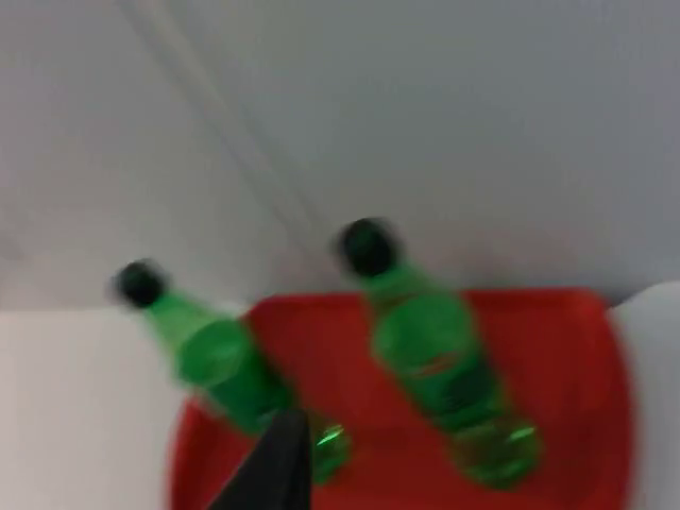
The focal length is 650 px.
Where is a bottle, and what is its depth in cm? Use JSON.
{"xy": [426, 337], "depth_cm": 36.0}
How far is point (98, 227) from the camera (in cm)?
67.6
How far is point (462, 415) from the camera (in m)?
0.40
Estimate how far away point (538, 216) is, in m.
0.49
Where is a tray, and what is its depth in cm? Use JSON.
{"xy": [550, 342], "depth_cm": 53.3}
